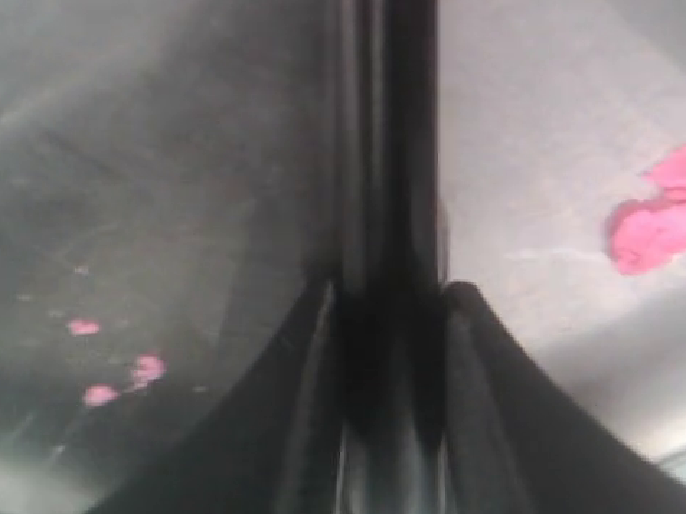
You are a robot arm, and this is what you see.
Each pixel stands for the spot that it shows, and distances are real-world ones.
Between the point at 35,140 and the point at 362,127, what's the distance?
Approximately 4.9 cm.
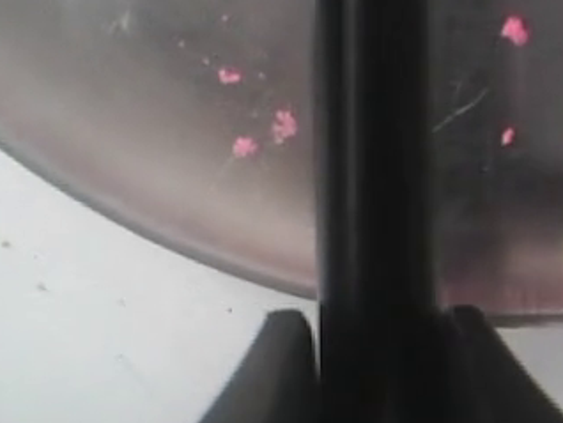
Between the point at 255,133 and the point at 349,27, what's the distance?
Approximately 6.2 cm.
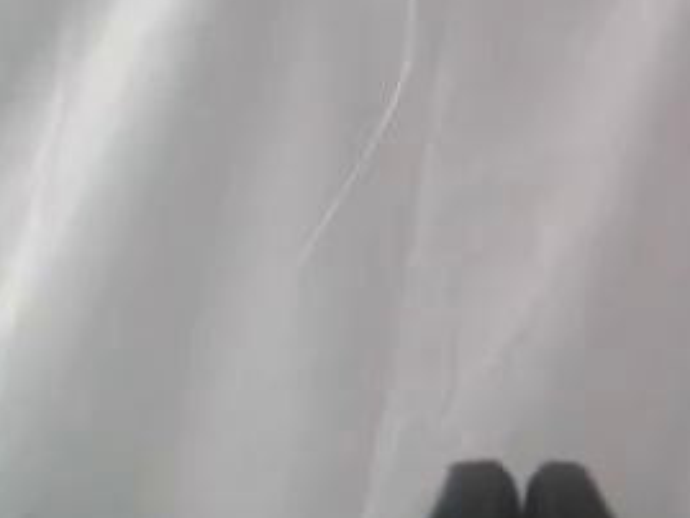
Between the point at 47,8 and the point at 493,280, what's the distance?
Approximately 27.2 cm.
